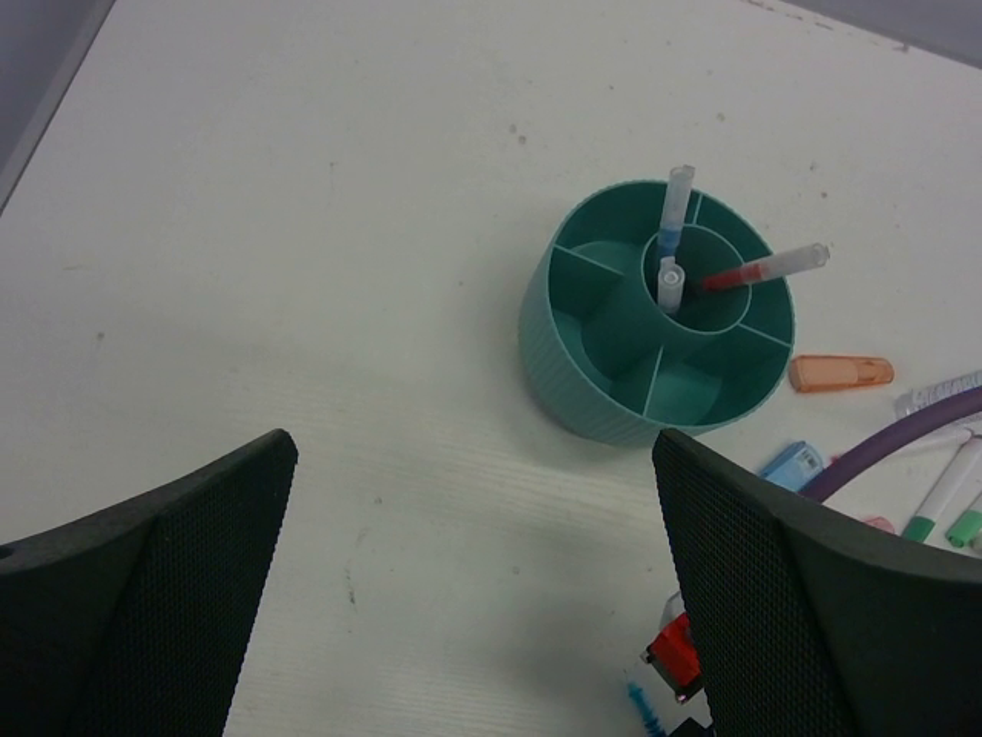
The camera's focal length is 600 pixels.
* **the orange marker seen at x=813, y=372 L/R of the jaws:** right
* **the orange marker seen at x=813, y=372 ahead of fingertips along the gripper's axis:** 20 cm
